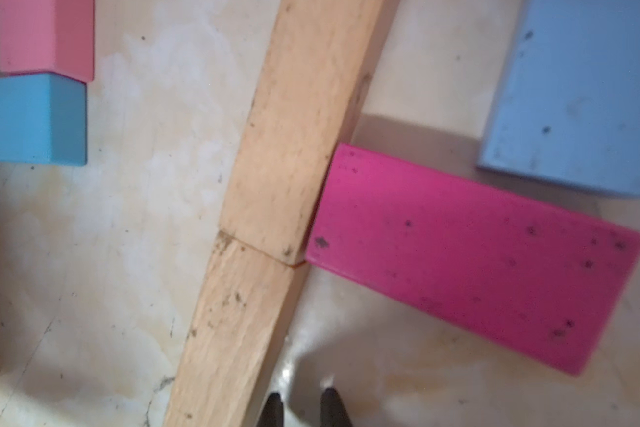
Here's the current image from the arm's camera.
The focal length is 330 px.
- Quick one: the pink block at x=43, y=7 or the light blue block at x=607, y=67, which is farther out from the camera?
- The pink block.
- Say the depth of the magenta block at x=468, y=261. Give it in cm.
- Roughly 6.9cm.
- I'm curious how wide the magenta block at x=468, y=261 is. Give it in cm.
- Roughly 2.8cm.
